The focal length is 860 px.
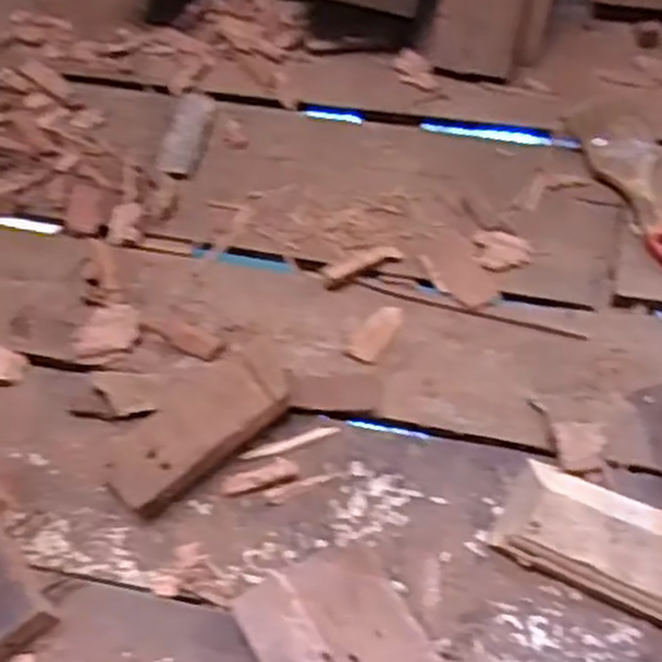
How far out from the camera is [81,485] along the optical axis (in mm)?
715

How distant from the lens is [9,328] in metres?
0.808

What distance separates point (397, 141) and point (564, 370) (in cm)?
30.3

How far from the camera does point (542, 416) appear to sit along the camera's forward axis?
0.694 m

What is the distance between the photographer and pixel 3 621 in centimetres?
63.7

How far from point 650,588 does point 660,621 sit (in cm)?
2.5

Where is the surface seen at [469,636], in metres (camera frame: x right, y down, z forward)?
(0.103, 0.227, 0.617)

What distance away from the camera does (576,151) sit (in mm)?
833

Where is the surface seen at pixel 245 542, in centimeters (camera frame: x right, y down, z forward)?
(-6.8, 16.9, 67.6)

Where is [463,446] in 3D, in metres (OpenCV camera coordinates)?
(0.109, 0.096, 0.697)

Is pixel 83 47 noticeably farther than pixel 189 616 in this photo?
Yes

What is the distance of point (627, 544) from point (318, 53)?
609 millimetres

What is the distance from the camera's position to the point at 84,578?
0.679 m

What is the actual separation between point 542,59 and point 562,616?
1.865ft

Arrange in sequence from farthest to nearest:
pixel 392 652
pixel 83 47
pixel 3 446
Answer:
1. pixel 83 47
2. pixel 3 446
3. pixel 392 652

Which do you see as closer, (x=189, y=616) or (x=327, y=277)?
(x=189, y=616)

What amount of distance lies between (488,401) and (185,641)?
31.1 cm

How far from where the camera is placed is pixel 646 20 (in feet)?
2.948

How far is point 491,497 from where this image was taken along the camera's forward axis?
67.1 centimetres

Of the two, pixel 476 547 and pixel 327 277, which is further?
pixel 327 277

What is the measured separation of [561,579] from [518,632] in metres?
0.050

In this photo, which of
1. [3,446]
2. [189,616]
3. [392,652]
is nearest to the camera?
[392,652]

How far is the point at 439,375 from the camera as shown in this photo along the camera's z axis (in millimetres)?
742
